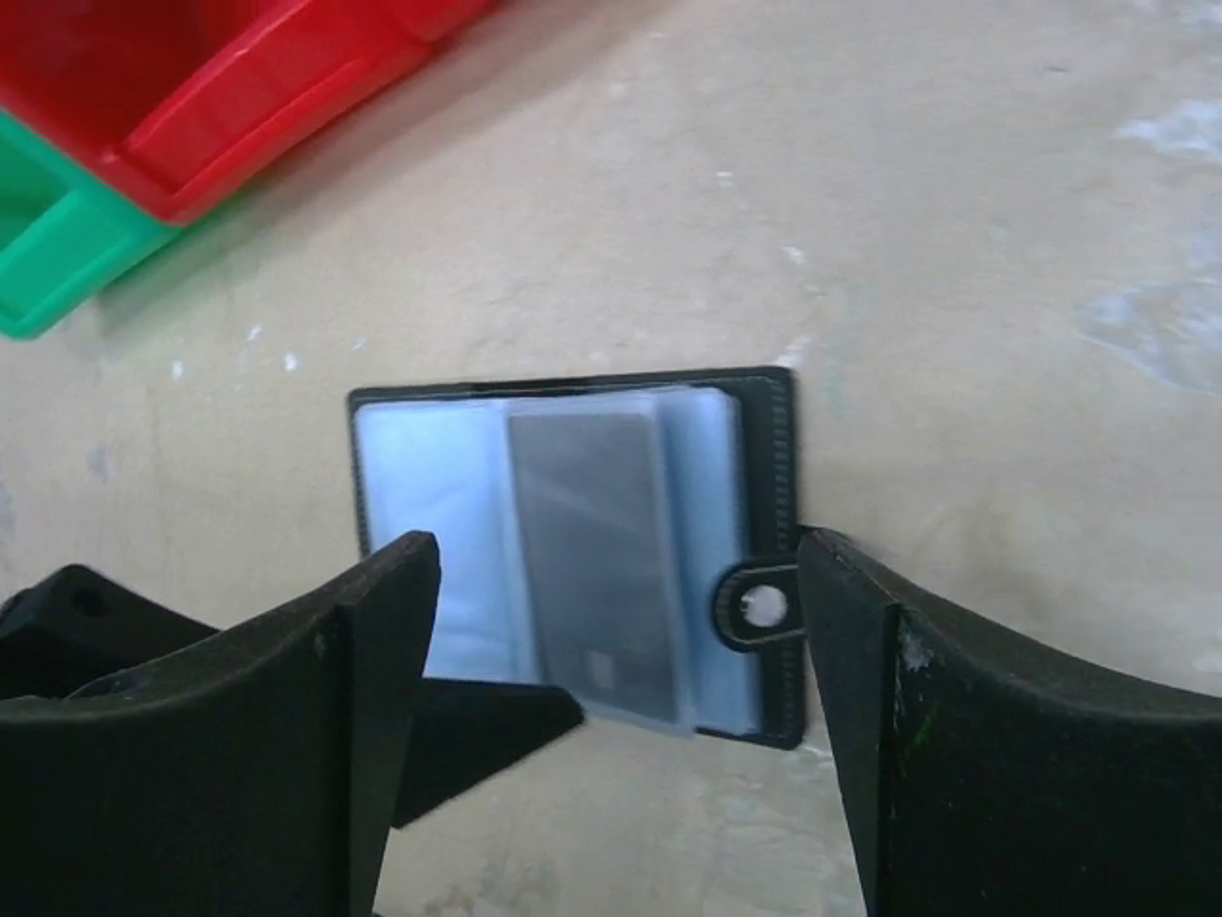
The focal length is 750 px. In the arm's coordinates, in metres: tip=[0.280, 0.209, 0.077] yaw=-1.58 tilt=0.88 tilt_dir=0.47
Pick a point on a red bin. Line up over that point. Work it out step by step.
Red bin: pixel (197, 86)
Where the gripper would land: (718, 505)
Error right in the image ≈ -0.137 m
Error up in the image ≈ 0.113 m
Image right, in the arm's axes = (cos(yaw), sin(yaw)) = (cos(-1.58), sin(-1.58)) = (-0.009, -1.000)
Image up, in the arm's axes = (-sin(yaw), cos(yaw)) = (1.000, -0.009)
Move = error right × image right + error up × image up = -0.137 × (-0.009, -1.000) + 0.113 × (1.000, -0.009) = (0.114, 0.136) m
Goal = tip + move = (0.280, 0.209) + (0.114, 0.136) = (0.394, 0.345) m
Length of the move = √(0.114² + 0.136²) = 0.177 m
Lined up already (within 0.02 m)? 0.177 ≥ 0.02, so no
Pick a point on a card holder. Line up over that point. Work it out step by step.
Card holder: pixel (753, 400)
Where the gripper would land: (718, 505)
Error right in the image ≈ 0.007 m
Error up in the image ≈ 0.027 m
Image right, in the arm's axes = (cos(yaw), sin(yaw)) = (cos(-1.58), sin(-1.58)) = (-0.009, -1.000)
Image up, in the arm's axes = (-sin(yaw), cos(yaw)) = (1.000, -0.009)
Move = error right × image right + error up × image up = 0.007 × (-0.009, -1.000) + 0.027 × (1.000, -0.009) = (0.027, -0.007) m
Goal = tip + move = (0.280, 0.209) + (0.027, -0.007) = (0.307, 0.202) m
Length of the move = √(0.027² + (-0.007)²) = 0.028 m
Lined up already (within 0.02 m)? 0.028 ≥ 0.02, so no
